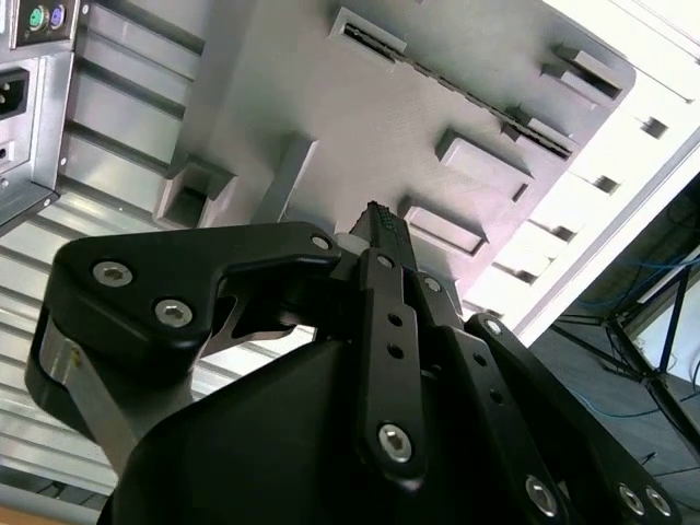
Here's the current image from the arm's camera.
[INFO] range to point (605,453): 0.088 m.
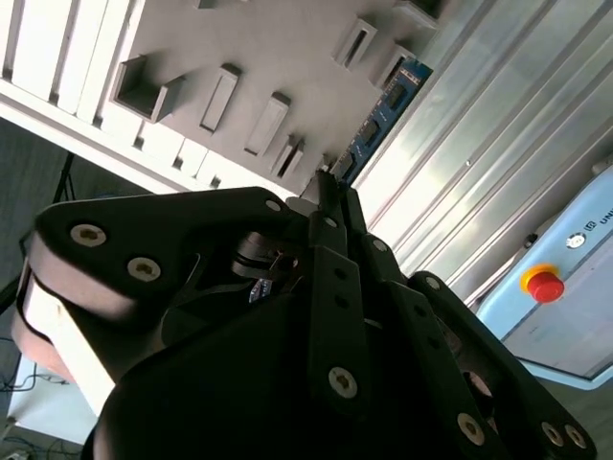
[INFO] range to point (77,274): 0.069 m.
